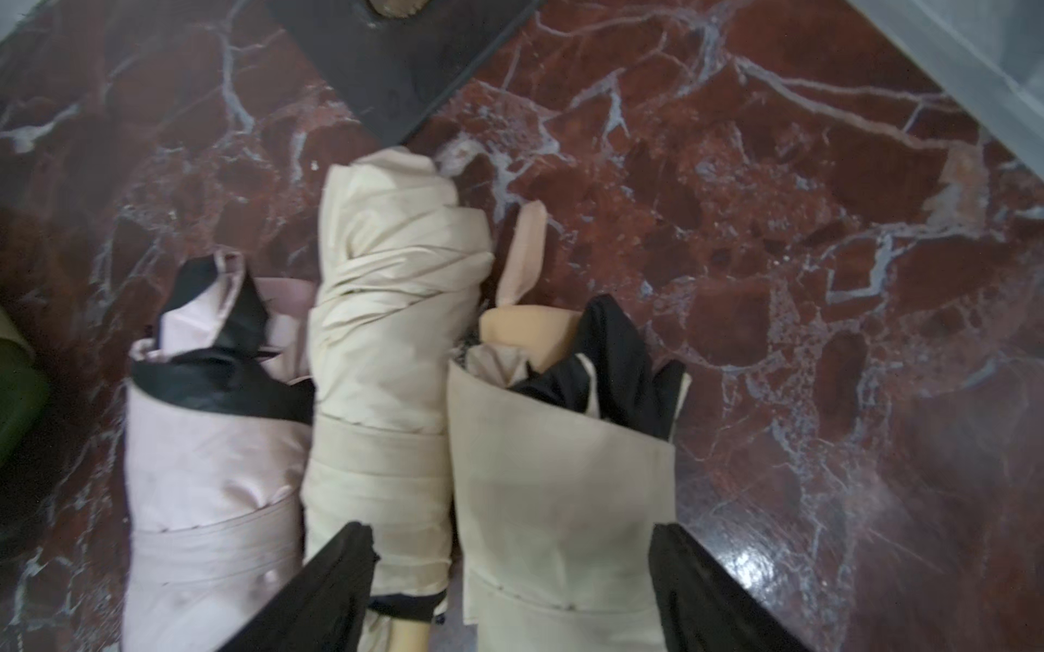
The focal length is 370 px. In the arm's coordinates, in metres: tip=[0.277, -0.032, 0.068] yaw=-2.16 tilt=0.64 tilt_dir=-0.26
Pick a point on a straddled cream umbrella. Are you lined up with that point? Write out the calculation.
Straddled cream umbrella: pixel (565, 478)
Where the gripper would land if it went straight down: (521, 522)
Gap right in the image ≈ 0.012 m
Gap up in the image ≈ 0.012 m
Image right, in the arm's axes = (cos(yaw), sin(yaw)) = (cos(-2.16), sin(-2.16)) = (-0.556, -0.831)
Image up, in the arm's axes = (-sin(yaw), cos(yaw)) = (0.831, -0.556)
Move = gap right × image right + gap up × image up = 0.012 × (-0.556, -0.831) + 0.012 × (0.831, -0.556) = (0.003, -0.017) m
Goal = tip + move = (0.277, -0.032) + (0.003, -0.017) = (0.280, -0.049) m
Length of the move = √(0.003² + (-0.017)²) = 0.017 m
Lined up (within 0.02 m)? 0.017 < 0.02, so yes
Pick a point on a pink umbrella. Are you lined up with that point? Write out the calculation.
Pink umbrella: pixel (208, 463)
Where the gripper would land if it went straight down: (521, 522)
Gap right in the image ≈ -0.116 m
Gap up in the image ≈ 0.009 m
Image right, in the arm's axes = (cos(yaw), sin(yaw)) = (cos(-2.16), sin(-2.16)) = (-0.556, -0.831)
Image up, in the arm's axes = (-sin(yaw), cos(yaw)) = (0.831, -0.556)
Move = gap right × image right + gap up × image up = -0.116 × (-0.556, -0.831) + 0.009 × (0.831, -0.556) = (0.072, 0.091) m
Goal = tip + move = (0.277, -0.032) + (0.072, 0.091) = (0.349, 0.059) m
Length of the move = √(0.072² + 0.091²) = 0.116 m
Lined up (within 0.02 m)? 0.116 ≥ 0.02, so no
